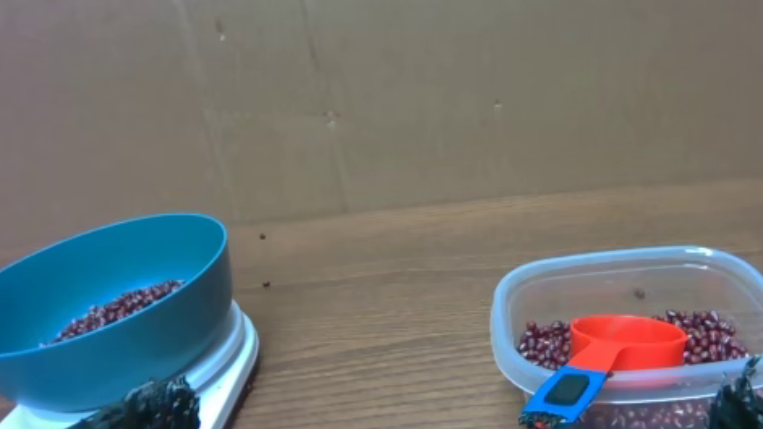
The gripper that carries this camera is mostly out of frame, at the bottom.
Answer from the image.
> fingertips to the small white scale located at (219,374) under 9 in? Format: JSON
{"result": false}
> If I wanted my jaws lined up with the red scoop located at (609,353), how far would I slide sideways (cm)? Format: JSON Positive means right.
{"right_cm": 7.5}
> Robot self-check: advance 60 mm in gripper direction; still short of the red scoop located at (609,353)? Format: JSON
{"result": true}
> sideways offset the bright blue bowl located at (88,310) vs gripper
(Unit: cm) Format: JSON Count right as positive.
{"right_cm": -28.6}
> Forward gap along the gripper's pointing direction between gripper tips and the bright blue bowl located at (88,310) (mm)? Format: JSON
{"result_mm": 263}
